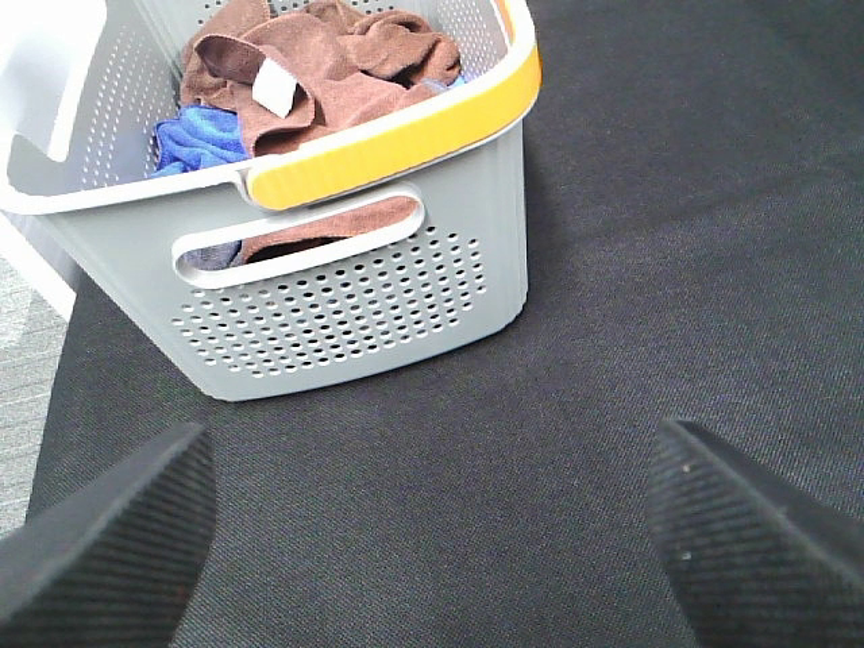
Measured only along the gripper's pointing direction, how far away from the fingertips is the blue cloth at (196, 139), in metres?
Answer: 0.399 metres in the pointing direction.
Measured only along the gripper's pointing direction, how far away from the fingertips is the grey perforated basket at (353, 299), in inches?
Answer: Approximately 9.5 inches.
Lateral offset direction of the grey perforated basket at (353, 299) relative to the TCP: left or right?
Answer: I'm going with left.
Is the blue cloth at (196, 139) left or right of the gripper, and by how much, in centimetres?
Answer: Roughly 16.5 centimetres left.
